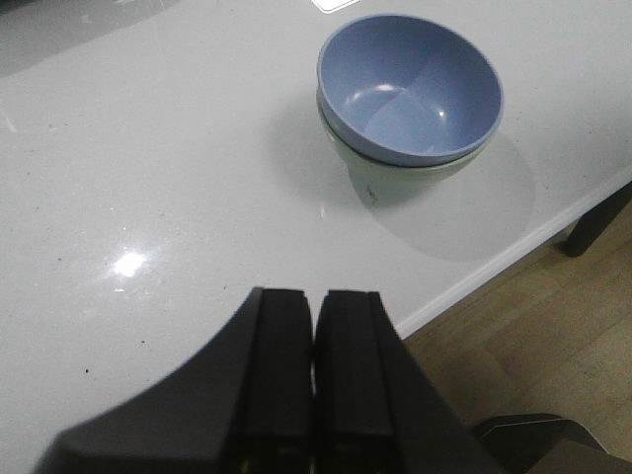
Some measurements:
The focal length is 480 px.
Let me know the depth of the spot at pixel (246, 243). 35.8 cm
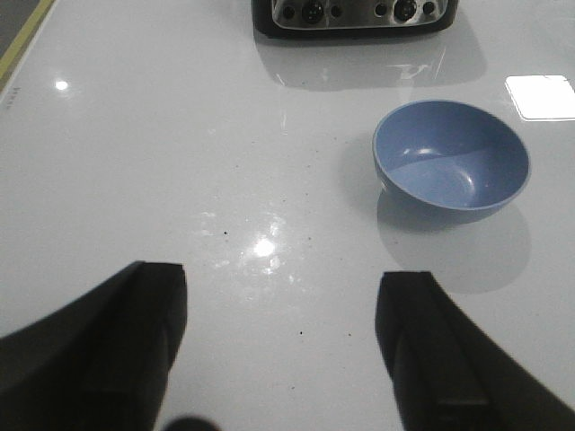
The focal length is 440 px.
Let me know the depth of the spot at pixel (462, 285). 37.2 cm
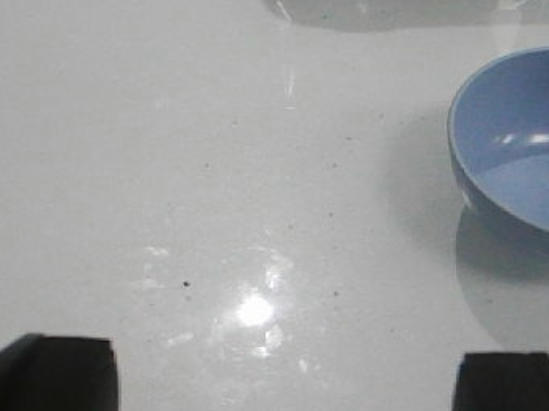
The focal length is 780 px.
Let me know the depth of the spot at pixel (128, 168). 46.1 cm
